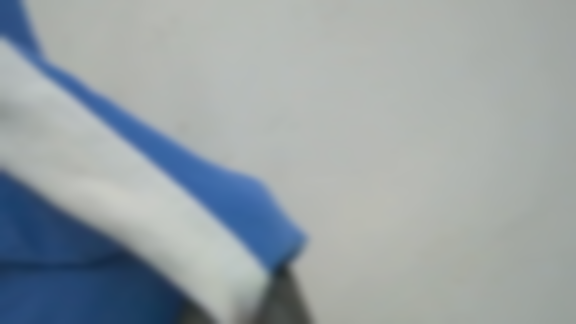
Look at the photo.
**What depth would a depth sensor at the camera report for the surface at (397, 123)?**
About 33.7 centimetres

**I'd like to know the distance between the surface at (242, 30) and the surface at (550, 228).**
About 33.6 centimetres

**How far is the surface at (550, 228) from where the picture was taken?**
About 33.6 centimetres

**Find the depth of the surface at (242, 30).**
About 35.9 centimetres

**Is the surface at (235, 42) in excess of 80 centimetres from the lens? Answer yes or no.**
No

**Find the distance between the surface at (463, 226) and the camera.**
About 35.3 centimetres

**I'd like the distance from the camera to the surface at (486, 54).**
About 31.2 centimetres

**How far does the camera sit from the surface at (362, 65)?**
About 33.7 centimetres

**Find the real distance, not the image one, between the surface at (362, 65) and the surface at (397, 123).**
About 6.1 centimetres

